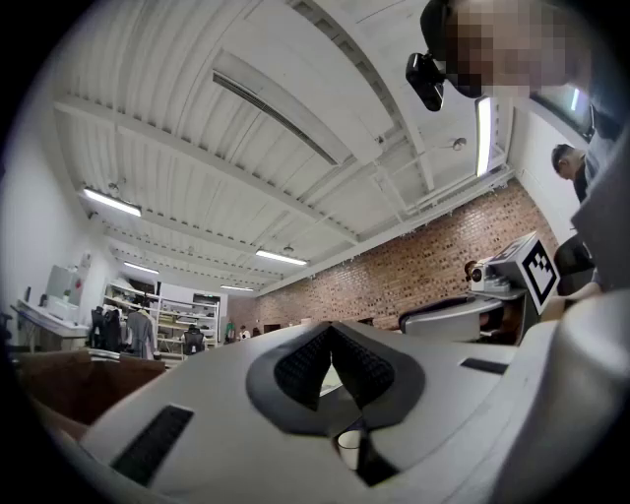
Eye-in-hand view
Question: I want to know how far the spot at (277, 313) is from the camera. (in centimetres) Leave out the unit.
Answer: 413.1

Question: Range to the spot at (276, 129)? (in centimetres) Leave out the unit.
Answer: 119.6

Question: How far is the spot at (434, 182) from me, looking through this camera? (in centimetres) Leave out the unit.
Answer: 188.0

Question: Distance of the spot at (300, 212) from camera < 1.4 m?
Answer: no

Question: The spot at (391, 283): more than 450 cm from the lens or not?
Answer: no

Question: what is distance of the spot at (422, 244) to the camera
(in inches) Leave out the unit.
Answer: 88.9

